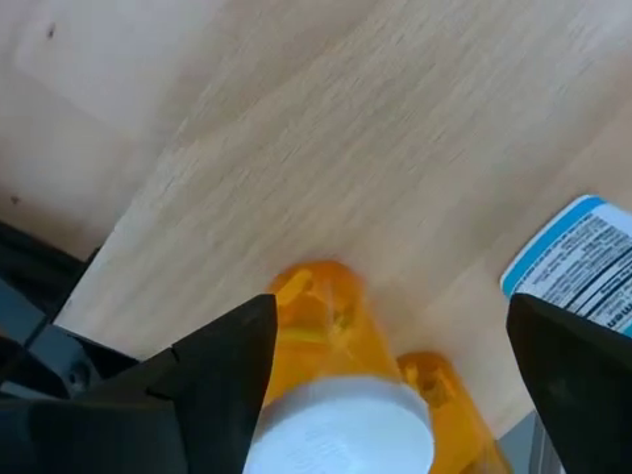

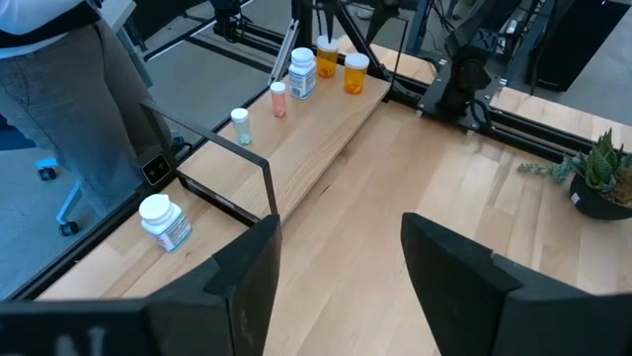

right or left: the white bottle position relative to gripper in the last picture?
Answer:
left
